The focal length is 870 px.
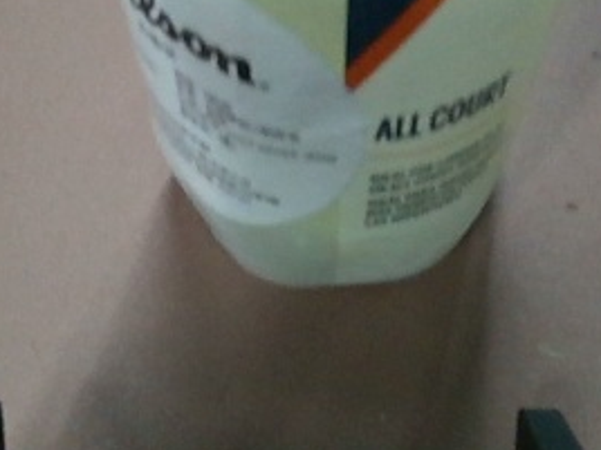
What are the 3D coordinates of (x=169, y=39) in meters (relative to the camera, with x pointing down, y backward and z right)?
(-0.026, -0.120, -0.018)

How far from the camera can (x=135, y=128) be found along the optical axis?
0.689 feet

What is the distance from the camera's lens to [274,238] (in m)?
0.166

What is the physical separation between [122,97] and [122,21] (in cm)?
2.4

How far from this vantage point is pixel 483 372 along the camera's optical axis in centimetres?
18.2

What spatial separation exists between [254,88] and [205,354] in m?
0.080

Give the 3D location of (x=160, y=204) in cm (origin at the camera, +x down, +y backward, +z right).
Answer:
(-0.5, -20.1, -3.2)

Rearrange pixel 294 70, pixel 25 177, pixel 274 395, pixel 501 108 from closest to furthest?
pixel 294 70 → pixel 501 108 → pixel 274 395 → pixel 25 177

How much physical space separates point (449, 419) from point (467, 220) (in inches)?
1.58

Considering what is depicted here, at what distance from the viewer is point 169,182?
0.203m

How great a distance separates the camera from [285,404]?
0.180 metres

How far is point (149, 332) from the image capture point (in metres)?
0.187

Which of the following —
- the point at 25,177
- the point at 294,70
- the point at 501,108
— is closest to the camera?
the point at 294,70

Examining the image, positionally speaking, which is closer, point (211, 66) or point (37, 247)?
point (211, 66)

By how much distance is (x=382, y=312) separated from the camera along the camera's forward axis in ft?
0.618

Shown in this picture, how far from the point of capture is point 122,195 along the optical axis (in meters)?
0.202

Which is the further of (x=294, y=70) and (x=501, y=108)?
(x=501, y=108)

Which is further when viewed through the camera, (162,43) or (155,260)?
(155,260)

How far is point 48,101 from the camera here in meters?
0.213

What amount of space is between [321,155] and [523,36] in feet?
0.115

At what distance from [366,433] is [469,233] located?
1.98 inches

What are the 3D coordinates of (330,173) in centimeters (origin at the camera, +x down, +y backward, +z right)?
(-0.8, -13.9, 0.5)

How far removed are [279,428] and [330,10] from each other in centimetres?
10.0
